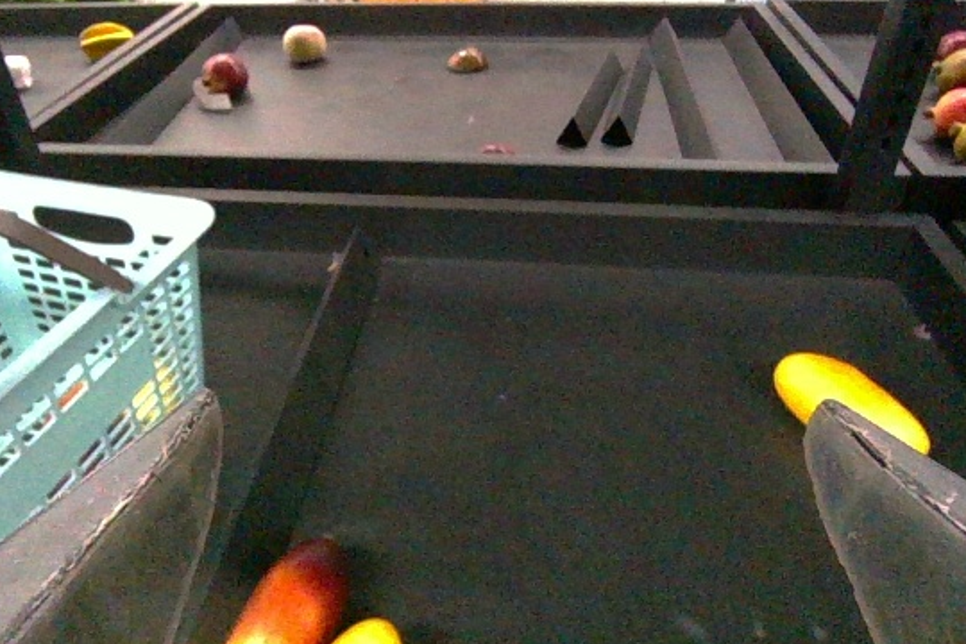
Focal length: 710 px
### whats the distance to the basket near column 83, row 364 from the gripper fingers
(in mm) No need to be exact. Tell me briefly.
428 mm away.

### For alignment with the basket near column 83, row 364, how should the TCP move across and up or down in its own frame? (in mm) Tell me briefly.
Move 245 mm left and 212 mm down.

